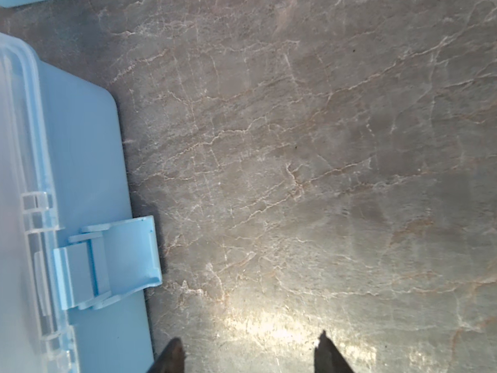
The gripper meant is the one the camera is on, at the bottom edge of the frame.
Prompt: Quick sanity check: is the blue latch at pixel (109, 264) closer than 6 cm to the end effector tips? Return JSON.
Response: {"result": false}

